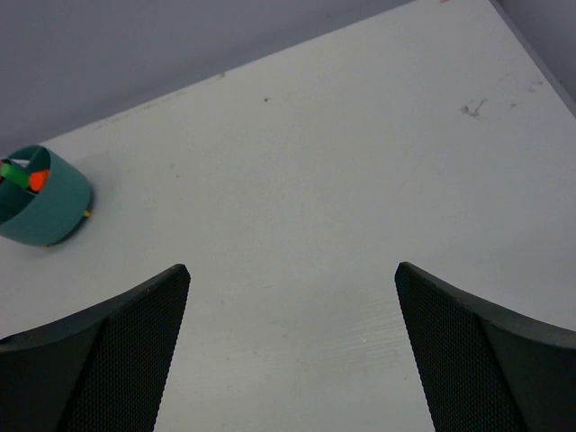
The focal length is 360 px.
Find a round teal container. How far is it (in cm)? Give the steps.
Position in the image: (49, 213)
Edges: (45, 148), (45, 244)
Size in the image = 244 - 148 = 96 px
Physical size ≈ 15.2 cm
Distance from the camera = focal length · physical size / size in the image = 360 · 15.2 / 96 = 57.0 cm
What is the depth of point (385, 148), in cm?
46.9
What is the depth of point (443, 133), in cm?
45.2
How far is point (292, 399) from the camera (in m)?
0.367
